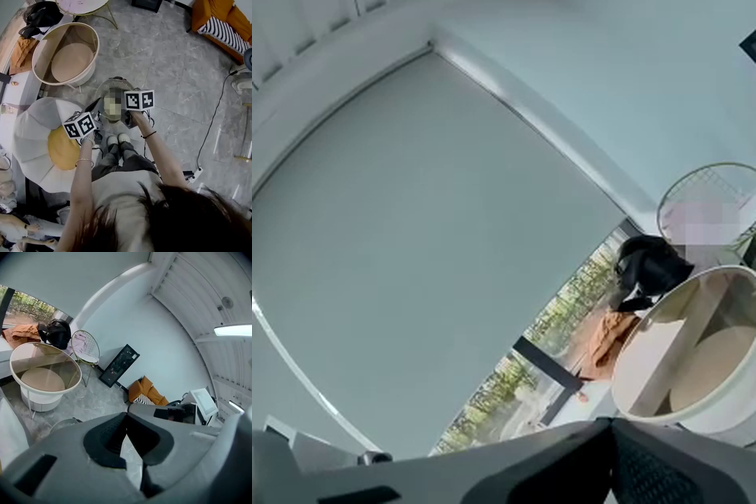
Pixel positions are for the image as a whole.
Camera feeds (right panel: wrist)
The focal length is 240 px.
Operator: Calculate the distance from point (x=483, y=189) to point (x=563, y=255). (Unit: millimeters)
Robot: Straight line: 521 mm.
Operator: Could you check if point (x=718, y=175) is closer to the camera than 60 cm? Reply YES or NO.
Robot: NO.
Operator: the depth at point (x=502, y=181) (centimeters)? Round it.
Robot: The depth is 131 cm.
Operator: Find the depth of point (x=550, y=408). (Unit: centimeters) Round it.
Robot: Maybe 107 cm.
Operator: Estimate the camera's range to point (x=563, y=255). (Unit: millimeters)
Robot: Approximately 1189 mm.
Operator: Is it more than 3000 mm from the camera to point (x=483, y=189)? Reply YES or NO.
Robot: NO.
